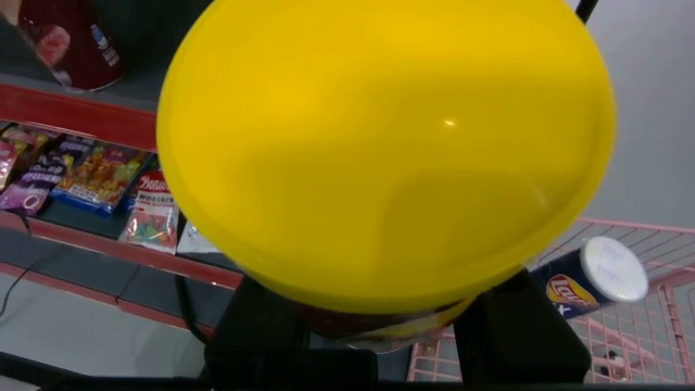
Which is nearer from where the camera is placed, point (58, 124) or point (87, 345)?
point (58, 124)

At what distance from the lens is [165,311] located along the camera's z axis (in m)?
1.052

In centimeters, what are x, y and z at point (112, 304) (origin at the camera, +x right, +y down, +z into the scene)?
(-71.4, 32.7, 109.4)

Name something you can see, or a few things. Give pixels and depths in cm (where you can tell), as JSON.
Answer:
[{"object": "blue can", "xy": [592, 284], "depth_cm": 35.4}, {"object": "pink wire cart", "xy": [652, 315]}, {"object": "yellow-lidded chips can", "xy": [387, 152]}]

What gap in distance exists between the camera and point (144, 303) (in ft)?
3.494

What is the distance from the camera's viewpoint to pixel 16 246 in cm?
117.5

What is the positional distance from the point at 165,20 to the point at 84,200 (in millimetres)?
542

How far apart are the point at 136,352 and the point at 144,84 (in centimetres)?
102.8

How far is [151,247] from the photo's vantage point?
2.333ft

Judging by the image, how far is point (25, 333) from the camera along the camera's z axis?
1126 mm

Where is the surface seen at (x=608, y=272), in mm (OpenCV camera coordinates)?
(266, 74, 357)

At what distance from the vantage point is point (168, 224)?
2.359 ft

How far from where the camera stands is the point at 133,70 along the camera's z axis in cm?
35.3

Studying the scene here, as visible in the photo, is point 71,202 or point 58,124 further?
point 71,202

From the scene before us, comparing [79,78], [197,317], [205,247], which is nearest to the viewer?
[79,78]

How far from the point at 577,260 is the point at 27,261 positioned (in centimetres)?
148.9

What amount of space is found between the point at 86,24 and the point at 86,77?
0.047 meters

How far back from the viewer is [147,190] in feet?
2.447
